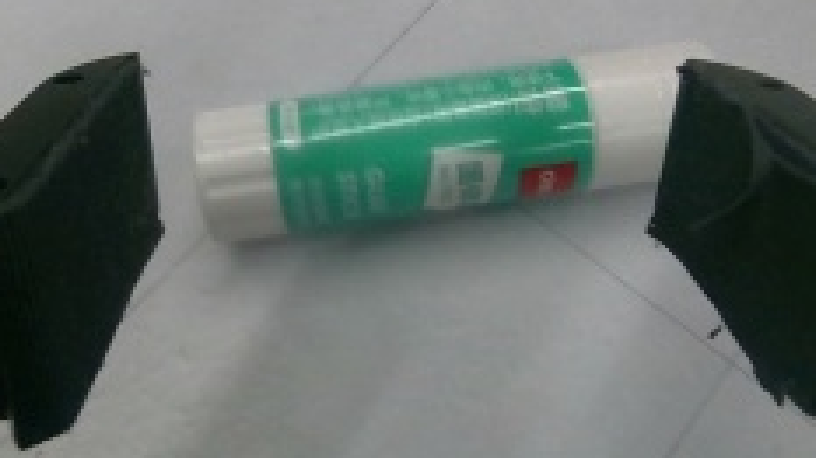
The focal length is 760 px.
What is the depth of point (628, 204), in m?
0.154
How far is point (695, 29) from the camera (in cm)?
17.0
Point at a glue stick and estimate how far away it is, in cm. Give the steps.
Pixel: (365, 155)
Edges: (447, 79), (465, 203)
Span in pixels = sqrt((465 - 447)^2 + (203 - 79)^2) = 125 px
Real span: about 2.3 cm
Depth = focal length * real span / span in pixels = 760 * 2.3 / 125 = 14.0 cm
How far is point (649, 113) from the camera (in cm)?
13.5
